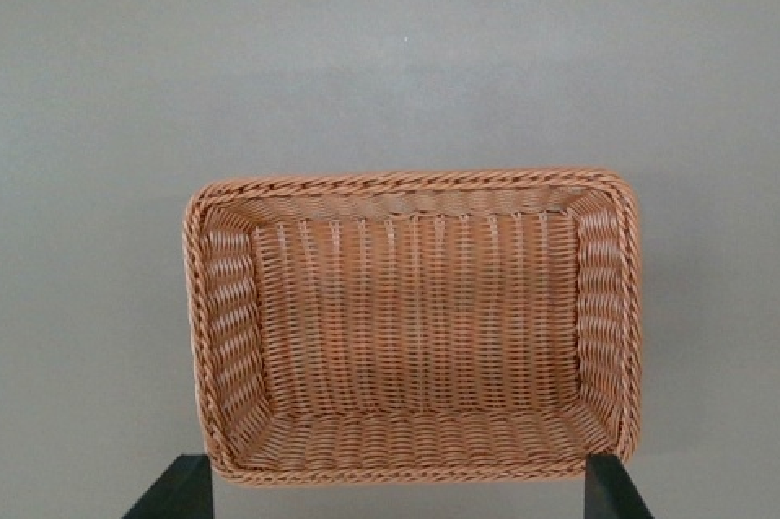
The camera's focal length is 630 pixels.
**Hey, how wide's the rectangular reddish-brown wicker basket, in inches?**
About 9.5 inches

